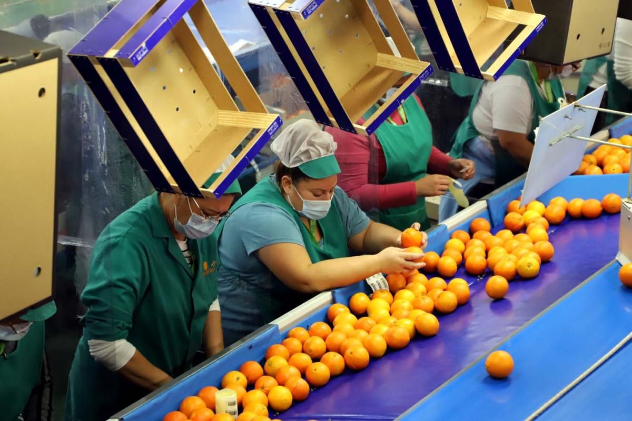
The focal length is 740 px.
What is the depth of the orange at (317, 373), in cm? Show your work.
Edges: (304, 374), (330, 374)
Actual size ≈ 9.6 cm
Size in pixels = 330 - 304 = 26 px
Distance = focal length * actual size / size in pixels = 740 * 9.6 / 26 = 273.2 cm
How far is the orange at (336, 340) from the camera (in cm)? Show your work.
Edges: (340, 331), (329, 351)
Actual size ≈ 8.8 cm
Size in pixels = sqrt((340 - 329)^2 + (351 - 331)^2) = 23 px
Distance = focal length * actual size / size in pixels = 740 * 8.8 / 23 = 283.1 cm
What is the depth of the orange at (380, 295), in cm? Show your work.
Edges: (371, 295), (393, 300)
Actual size ≈ 9.9 cm
Size in pixels = sqrt((393 - 371)^2 + (300 - 295)^2) = 23 px
Distance = focal length * actual size / size in pixels = 740 * 9.9 / 23 = 318.5 cm
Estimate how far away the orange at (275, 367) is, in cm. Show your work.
Edges: (265, 374), (283, 358)
Actual size ≈ 9.0 cm
Size in pixels = sqrt((283 - 265)^2 + (374 - 358)^2) = 24 px
Distance = focal length * actual size / size in pixels = 740 * 9.0 / 24 = 277.5 cm
